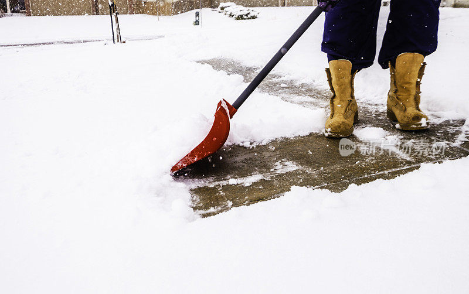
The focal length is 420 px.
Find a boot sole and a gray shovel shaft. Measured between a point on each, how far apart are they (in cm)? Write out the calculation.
Boot sole: pixel (404, 125), depth ~ 172.8 cm
Gray shovel shaft: pixel (278, 56), depth ~ 168.9 cm
Offset in the image plane ~ 58.7 cm
Depth offset = 172.8 - 168.9 = 3.9 cm
Distance = sqrt(offset in the image plane**2 + depth offset**2) = sqrt(58.7**2 + 3.9**2) = 58.8 cm
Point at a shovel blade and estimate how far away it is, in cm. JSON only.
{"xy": [211, 137], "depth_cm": 153.6}
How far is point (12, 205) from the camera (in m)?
1.34
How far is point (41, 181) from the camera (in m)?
1.46
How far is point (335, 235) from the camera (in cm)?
116.7
